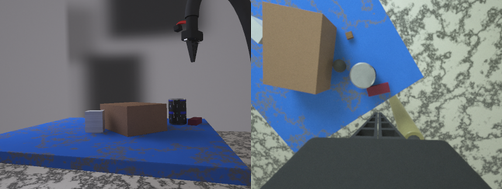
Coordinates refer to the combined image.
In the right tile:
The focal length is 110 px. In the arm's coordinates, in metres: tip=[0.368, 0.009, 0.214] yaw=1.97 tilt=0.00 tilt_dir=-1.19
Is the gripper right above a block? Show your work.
Block: pixel (378, 89)
Spot straight below the gripper: (378, 88)
Offset right in the image ≈ -0.001 m
Offset up in the image ≈ -0.002 m
Image right, in the arm's axes = (cos(yaw), sin(yaw)) = (cos(1.97), sin(1.97)) = (-0.389, 0.921)
Image up, in the arm's axes = (-sin(yaw), cos(yaw)) = (-0.921, -0.389)
Move = offset right × image right + offset up × image up = -0.001 × (-0.389, 0.921) + (-0.002) × (-0.921, -0.389) = (0.002, 0.000) m
Goal = tip + move = (0.368, 0.009) + (0.002, 0.000) = (0.370, 0.009) m
Length of the move = √(0.002² + 0.000²) = 0.002 m
Lined up (within 0.02 m)? 0.002 < 0.02, so yes
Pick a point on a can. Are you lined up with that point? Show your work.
Can: pixel (363, 75)
Spot straight below the gripper: (378, 88)
Offset right in the image ≈ -0.044 m
Offset up in the image ≈ 0.052 m
Image right, in the arm's axes = (cos(yaw), sin(yaw)) = (cos(1.97), sin(1.97)) = (-0.389, 0.921)
Image up, in the arm's axes = (-sin(yaw), cos(yaw)) = (-0.921, -0.389)
Move = offset right × image right + offset up × image up = -0.044 × (-0.389, 0.921) + 0.052 × (-0.921, -0.389) = (-0.031, -0.061) m
Goal = tip + move = (0.368, 0.009) + (-0.031, -0.061) = (0.337, -0.052) m
Length of the move = √((-0.031)² + (-0.061)²) = 0.068 m
Lined up (within 0.02 m)? 0.068 ≥ 0.02, so no
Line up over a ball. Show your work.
Ball: pixel (339, 66)
Spot straight below the gripper: (378, 88)
Offset right in the image ≈ -0.133 m
Offset up in the image ≈ 0.081 m
Image right, in the arm's axes = (cos(yaw), sin(yaw)) = (cos(1.97), sin(1.97)) = (-0.389, 0.921)
Image up, in the arm's axes = (-sin(yaw), cos(yaw)) = (-0.921, -0.389)
Move = offset right × image right + offset up × image up = -0.133 × (-0.389, 0.921) + 0.081 × (-0.921, -0.389) = (-0.023, -0.154) m
Goal = tip + move = (0.368, 0.009) + (-0.023, -0.154) = (0.345, -0.145) m
Length of the move = √((-0.023)² + (-0.154)²) = 0.156 m
Lined up before the move (within 0.02 m)? 0.156 ≥ 0.02, so no
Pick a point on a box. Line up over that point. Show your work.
Box: pixel (297, 48)
Spot straight below the gripper: (378, 88)
Offset right in the image ≈ -0.233 m
Offset up in the image ≈ 0.125 m
Image right, in the arm's axes = (cos(yaw), sin(yaw)) = (cos(1.97), sin(1.97)) = (-0.389, 0.921)
Image up, in the arm's axes = (-sin(yaw), cos(yaw)) = (-0.921, -0.389)
Move = offset right × image right + offset up × image up = -0.233 × (-0.389, 0.921) + 0.125 × (-0.921, -0.389) = (-0.024, -0.263) m
Goal = tip + move = (0.368, 0.009) + (-0.024, -0.263) = (0.344, -0.254) m
Length of the move = √((-0.024)² + (-0.263)²) = 0.264 m
Lined up before the move (within 0.02 m)? 0.264 ≥ 0.02, so no
